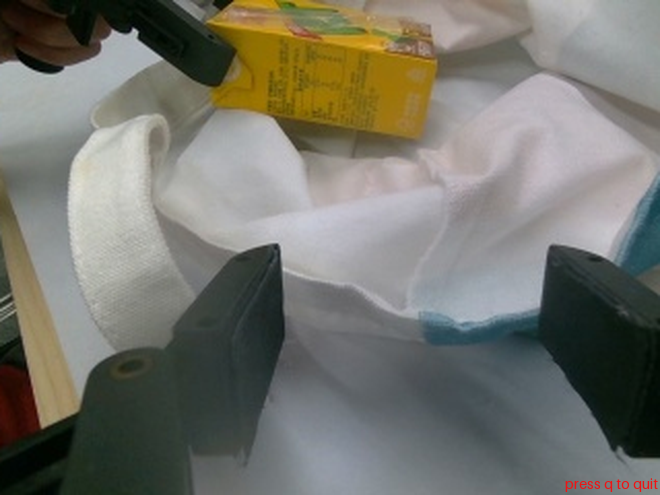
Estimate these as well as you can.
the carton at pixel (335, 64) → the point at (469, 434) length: 6.5 inches
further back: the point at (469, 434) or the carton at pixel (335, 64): The carton at pixel (335, 64)
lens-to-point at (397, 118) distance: 8.6 inches
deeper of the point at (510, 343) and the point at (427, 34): The point at (427, 34)
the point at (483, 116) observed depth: 7.1 inches
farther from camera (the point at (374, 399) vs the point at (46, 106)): The point at (46, 106)
